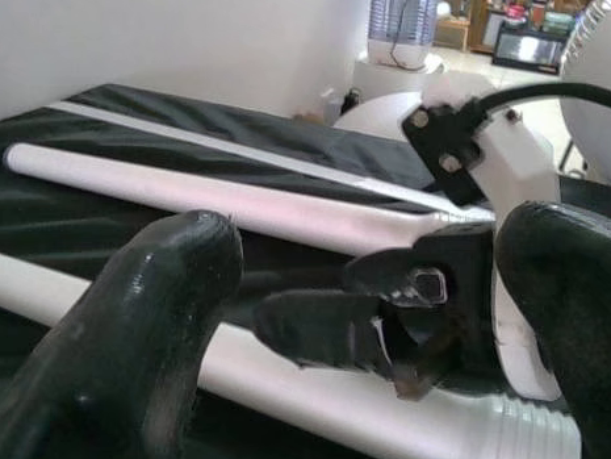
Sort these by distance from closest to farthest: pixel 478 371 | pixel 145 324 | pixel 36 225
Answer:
pixel 145 324
pixel 478 371
pixel 36 225

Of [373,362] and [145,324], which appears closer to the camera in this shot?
[145,324]

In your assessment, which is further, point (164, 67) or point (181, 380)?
point (164, 67)

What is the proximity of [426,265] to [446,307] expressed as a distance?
1.6cm

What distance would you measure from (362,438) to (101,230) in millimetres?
274

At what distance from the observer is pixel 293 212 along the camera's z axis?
388 mm

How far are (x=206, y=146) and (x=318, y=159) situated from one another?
11.7 centimetres

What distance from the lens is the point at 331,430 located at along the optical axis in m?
0.25

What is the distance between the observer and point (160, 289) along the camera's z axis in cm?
7.0

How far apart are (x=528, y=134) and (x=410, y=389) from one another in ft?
0.32

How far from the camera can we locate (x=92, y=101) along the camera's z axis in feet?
2.18

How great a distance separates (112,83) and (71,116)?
0.415ft

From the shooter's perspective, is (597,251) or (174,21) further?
(174,21)

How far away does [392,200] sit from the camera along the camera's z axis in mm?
468

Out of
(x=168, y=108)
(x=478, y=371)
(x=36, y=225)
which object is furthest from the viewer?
(x=168, y=108)

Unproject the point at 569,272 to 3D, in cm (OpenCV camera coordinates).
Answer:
(3.9, 0.7, 7.7)

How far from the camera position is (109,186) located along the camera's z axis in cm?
45.1

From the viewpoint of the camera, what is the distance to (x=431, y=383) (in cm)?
19.2

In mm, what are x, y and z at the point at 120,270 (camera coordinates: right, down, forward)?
(-25, 5, 72)

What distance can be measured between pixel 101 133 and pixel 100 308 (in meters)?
0.55

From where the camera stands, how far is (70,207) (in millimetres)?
452

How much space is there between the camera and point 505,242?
99 mm

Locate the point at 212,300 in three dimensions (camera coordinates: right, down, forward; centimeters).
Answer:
(-1.5, 1.2, 8.8)
